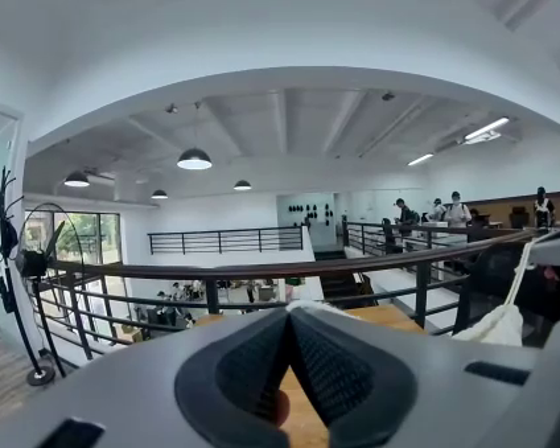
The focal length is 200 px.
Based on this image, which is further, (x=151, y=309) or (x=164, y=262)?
(x=164, y=262)

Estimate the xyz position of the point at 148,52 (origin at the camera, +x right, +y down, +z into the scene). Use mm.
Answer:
(-991, -1258, 1023)

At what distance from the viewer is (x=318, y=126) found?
4861 mm

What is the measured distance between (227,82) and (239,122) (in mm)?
3665

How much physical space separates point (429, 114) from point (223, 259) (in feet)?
24.324

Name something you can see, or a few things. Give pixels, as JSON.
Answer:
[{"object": "bag", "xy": [494, 327]}]

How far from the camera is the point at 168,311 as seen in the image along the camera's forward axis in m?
5.935

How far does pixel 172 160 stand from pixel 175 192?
1380mm

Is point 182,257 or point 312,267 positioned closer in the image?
point 312,267

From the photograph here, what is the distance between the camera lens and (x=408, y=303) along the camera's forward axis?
9.567 ft

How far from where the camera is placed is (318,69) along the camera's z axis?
0.987m

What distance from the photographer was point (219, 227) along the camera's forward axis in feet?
22.770

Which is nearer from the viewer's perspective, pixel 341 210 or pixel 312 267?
pixel 312 267

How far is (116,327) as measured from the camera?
4.873 m

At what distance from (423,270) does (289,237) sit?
5971 mm

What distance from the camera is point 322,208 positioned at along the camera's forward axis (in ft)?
24.253

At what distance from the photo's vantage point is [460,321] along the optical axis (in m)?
0.521

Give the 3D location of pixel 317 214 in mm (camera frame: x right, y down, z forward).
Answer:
(1413, -346, 7374)
